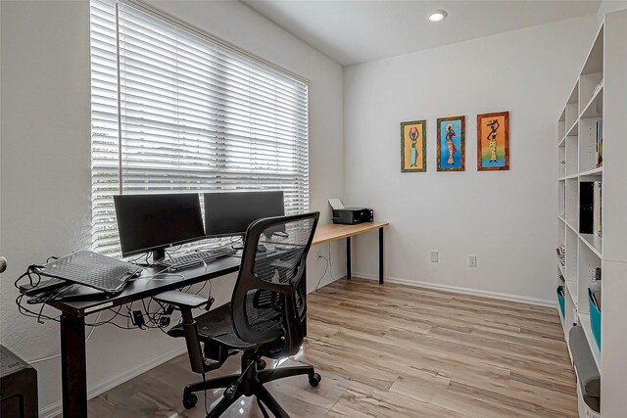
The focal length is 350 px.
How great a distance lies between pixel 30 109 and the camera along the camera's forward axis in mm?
1733

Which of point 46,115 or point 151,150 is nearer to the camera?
point 46,115

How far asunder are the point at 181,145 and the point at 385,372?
2.05 metres

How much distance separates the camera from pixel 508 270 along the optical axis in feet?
11.7

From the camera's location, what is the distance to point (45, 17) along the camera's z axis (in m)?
1.78

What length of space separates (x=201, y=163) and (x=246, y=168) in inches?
19.3

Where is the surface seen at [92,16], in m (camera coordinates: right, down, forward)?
(-1.24, -1.08, 1.98)

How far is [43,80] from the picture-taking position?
5.85 ft

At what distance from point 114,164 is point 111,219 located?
1.07 feet

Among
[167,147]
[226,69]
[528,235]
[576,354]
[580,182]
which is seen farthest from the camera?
[528,235]

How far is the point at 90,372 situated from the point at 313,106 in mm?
3101

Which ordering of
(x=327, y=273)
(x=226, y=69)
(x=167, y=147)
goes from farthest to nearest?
(x=327, y=273) > (x=226, y=69) > (x=167, y=147)

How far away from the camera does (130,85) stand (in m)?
2.17

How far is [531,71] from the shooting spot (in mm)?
3391

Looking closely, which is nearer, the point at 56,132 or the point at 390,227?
the point at 56,132

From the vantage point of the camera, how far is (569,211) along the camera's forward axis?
8.12 feet

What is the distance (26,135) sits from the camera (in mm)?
1720

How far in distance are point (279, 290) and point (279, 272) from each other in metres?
0.10

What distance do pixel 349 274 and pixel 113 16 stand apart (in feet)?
11.5

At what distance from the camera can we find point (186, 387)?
1893 mm

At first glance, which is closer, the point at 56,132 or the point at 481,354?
the point at 56,132

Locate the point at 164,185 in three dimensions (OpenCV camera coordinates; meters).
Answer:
(-1.02, -0.16, 2.40)

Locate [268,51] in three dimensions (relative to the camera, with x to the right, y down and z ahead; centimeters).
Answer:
(-41, -145, 323)
